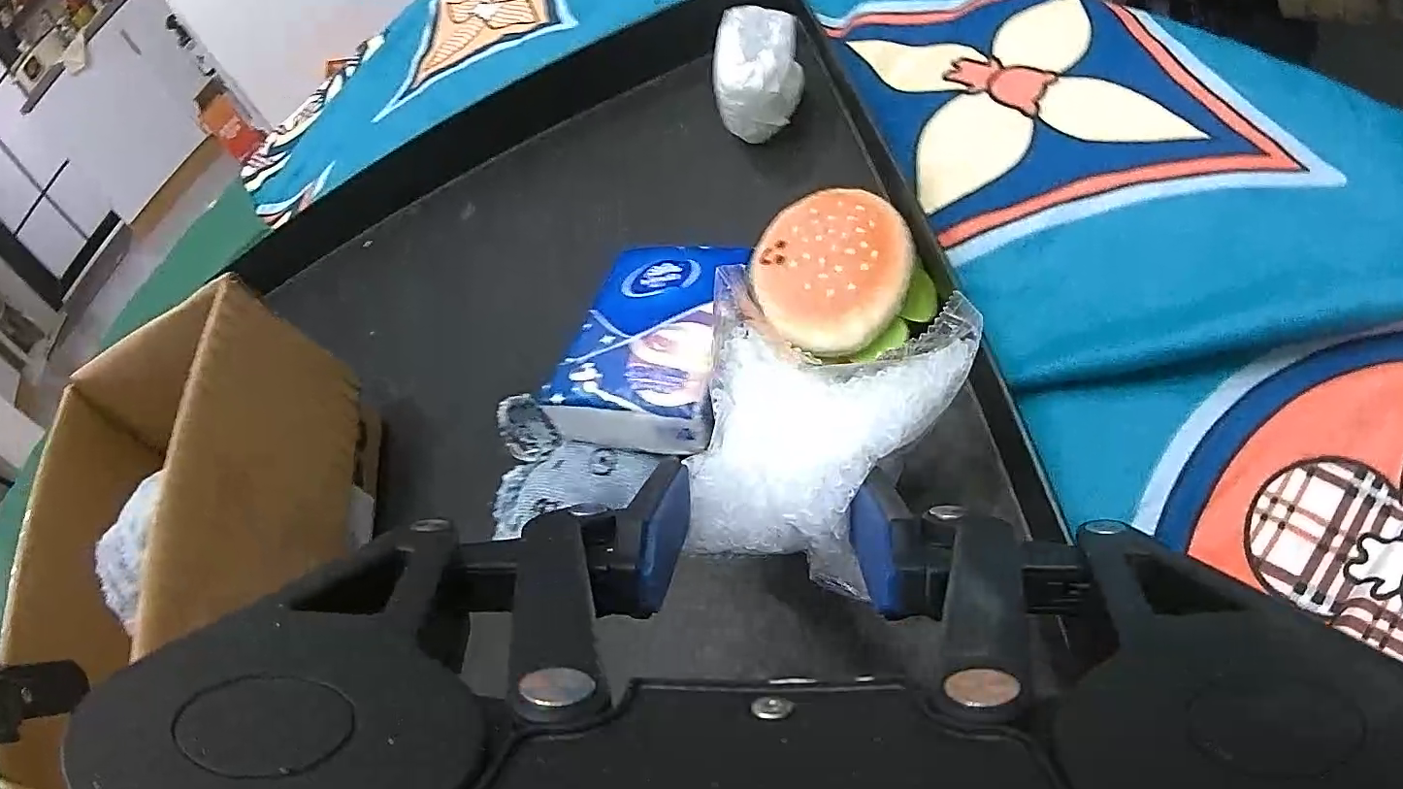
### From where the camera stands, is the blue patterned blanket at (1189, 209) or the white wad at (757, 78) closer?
The blue patterned blanket.

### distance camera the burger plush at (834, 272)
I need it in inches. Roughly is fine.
About 8in.

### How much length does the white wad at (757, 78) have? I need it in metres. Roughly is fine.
About 0.05m.

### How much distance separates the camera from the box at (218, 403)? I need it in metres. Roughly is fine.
About 0.18m.

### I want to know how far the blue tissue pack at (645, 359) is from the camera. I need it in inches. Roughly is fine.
About 8in.

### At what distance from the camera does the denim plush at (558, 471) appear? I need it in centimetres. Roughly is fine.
About 21cm.

